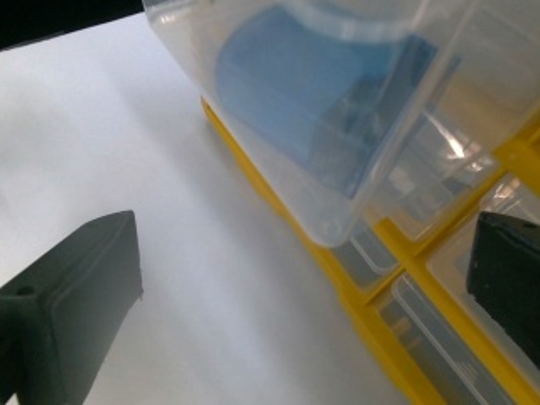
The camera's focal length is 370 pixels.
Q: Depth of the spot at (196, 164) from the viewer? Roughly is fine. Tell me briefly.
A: That's 37 centimeters.
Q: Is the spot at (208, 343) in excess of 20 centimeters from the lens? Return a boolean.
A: True
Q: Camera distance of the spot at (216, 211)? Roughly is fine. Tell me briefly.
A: Estimated at 34 centimeters.
